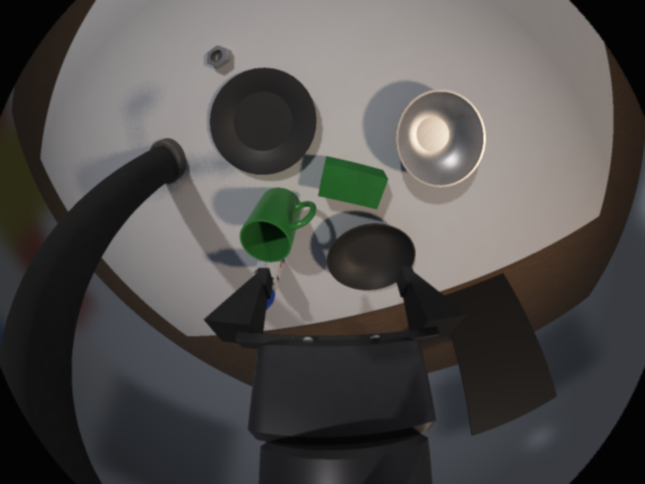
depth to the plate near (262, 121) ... 28.0 centimeters
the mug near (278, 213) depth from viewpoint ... 29.3 centimeters
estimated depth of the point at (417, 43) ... 18.9 centimeters
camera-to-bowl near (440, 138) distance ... 27.3 centimeters
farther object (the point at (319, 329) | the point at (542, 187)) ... The point at (319, 329)
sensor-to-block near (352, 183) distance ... 29.9 centimeters
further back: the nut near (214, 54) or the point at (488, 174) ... The point at (488, 174)
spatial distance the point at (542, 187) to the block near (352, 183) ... 44.7 centimeters
